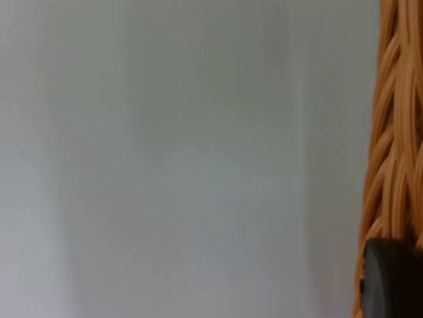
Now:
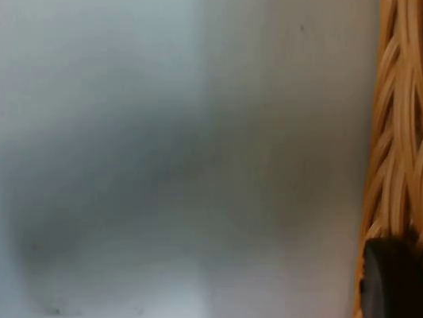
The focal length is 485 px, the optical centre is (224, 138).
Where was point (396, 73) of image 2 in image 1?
moved
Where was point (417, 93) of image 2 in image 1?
moved
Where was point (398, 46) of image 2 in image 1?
moved
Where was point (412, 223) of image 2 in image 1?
moved
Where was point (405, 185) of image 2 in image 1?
moved
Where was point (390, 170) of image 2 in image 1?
moved
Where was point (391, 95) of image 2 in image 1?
moved
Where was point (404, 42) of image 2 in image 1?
moved
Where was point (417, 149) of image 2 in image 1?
moved
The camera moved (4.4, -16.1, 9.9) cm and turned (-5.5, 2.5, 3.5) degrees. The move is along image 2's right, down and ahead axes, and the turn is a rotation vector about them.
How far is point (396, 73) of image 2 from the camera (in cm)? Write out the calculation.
In image 1: it moved, so can't triangulate
Estimated depth ~ 12.2 cm
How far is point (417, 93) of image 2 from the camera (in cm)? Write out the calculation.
In image 1: it moved, so can't triangulate
Estimated depth ~ 11.5 cm
